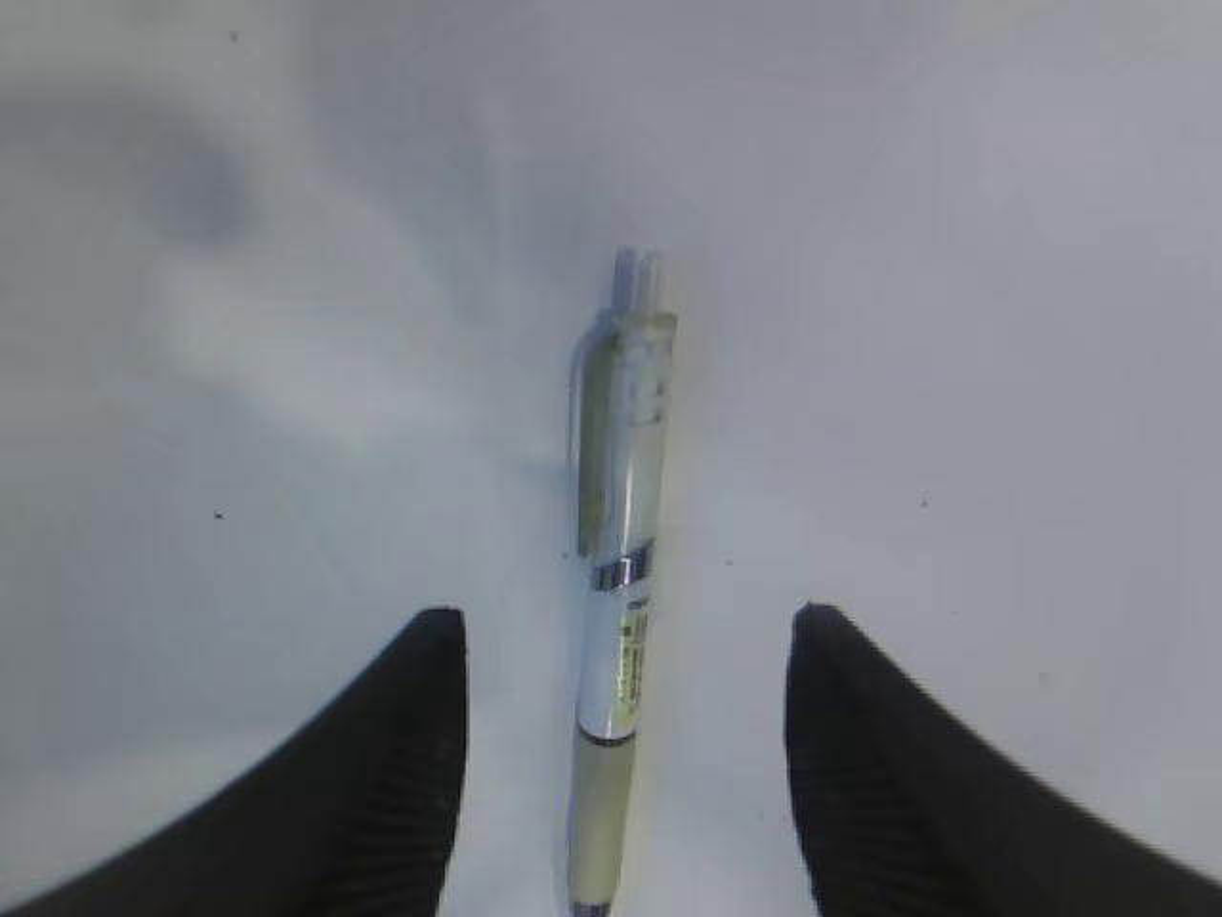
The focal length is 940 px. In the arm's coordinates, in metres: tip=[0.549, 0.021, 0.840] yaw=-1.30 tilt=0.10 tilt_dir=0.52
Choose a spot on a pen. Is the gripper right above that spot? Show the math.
Pen: at (619, 595)
Going straight down, the gripper lands at: (633, 524)
Gap right in the image ≈ -0.002 m
Gap up in the image ≈ -0.014 m
Image right, in the arm's axes = (cos(yaw), sin(yaw)) = (cos(-1.30), sin(-1.30)) = (0.267, -0.964)
Image up, in the arm's axes = (-sin(yaw), cos(yaw)) = (0.964, 0.267)
Move = gap right × image right + gap up × image up = -0.002 × (0.267, -0.964) + (-0.014) × (0.964, 0.267) = (-0.014, -0.002) m
New position = tip + move = (0.549, 0.021) + (-0.014, -0.002) = (0.535, 0.019) m
Distance to move = √((-0.014)² + (-0.002)²) = 0.014 m
Lined up (within 0.02 m)? 0.014 < 0.02, so yes
